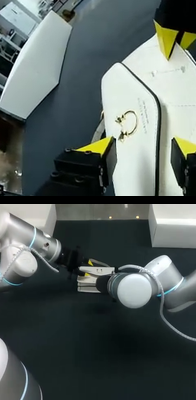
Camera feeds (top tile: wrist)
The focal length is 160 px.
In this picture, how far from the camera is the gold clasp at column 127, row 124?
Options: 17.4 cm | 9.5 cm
17.4 cm

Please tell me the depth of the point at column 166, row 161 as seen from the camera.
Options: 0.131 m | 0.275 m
0.131 m

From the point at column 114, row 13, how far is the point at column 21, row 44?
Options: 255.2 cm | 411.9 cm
411.9 cm

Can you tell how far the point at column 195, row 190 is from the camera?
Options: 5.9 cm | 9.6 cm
5.9 cm

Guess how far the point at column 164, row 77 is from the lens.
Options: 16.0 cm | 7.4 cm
16.0 cm

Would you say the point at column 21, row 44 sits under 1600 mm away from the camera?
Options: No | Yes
No

